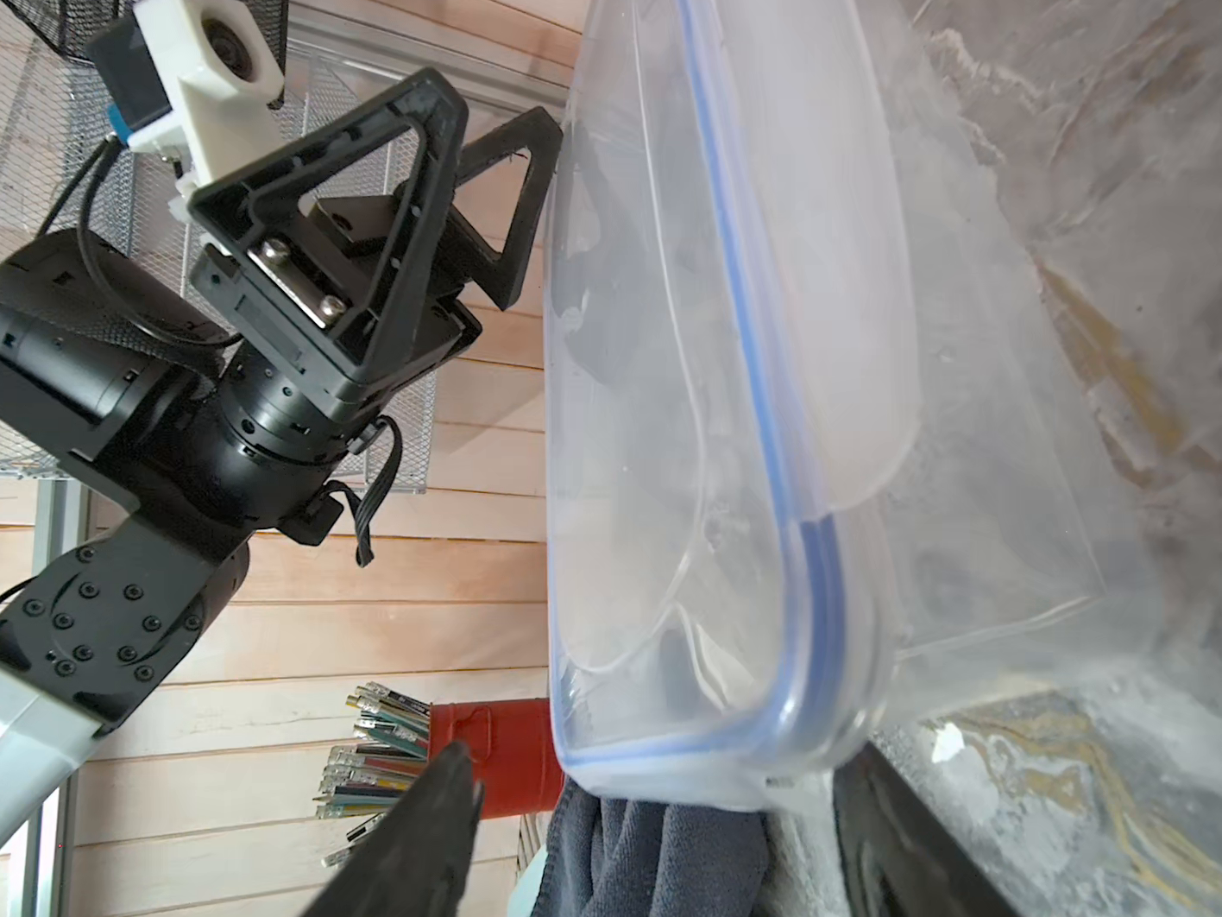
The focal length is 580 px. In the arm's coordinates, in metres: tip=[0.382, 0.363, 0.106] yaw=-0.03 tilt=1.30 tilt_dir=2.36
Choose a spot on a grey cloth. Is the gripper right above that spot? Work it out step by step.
Grey cloth: at (651, 885)
Where the gripper would land: (1055, 736)
Offset right in the picture ≈ -0.135 m
Offset up in the picture ≈ -0.069 m
Picture right, in the arm's axes = (cos(yaw), sin(yaw)) = (cos(-0.03), sin(-0.03)) = (1.000, -0.030)
Picture up, in the arm's axes = (-sin(yaw), cos(yaw)) = (0.030, 1.000)
Move = offset right × picture right + offset up × picture up = -0.135 × (1.000, -0.030) + (-0.069) × (0.030, 1.000) = (-0.137, -0.065) m
Goal = tip + move = (0.382, 0.363) + (-0.137, -0.065) = (0.245, 0.298) m
Distance to move = √((-0.137)² + (-0.065)²) = 0.152 m
Lined up (within 0.02 m)? 0.152 ≥ 0.02, so no
